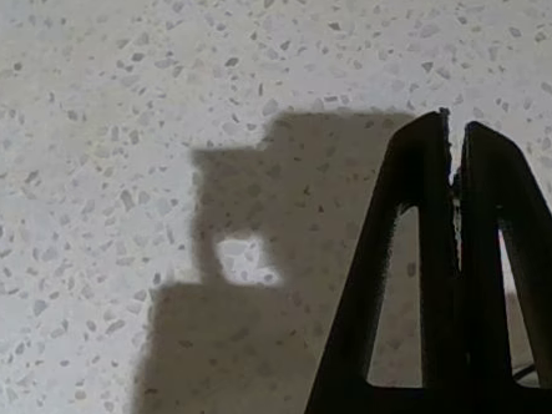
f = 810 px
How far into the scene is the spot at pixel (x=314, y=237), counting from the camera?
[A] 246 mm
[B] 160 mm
[A] 246 mm

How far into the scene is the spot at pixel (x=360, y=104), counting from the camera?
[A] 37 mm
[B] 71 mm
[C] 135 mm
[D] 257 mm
[D] 257 mm

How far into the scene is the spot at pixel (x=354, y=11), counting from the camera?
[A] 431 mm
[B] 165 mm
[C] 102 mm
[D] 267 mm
[D] 267 mm

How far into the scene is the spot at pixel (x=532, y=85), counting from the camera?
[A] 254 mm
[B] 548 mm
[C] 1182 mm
[A] 254 mm

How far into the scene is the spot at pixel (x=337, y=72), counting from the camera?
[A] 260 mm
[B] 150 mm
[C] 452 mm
[A] 260 mm

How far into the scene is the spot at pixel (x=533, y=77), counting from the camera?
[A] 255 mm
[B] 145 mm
[A] 255 mm

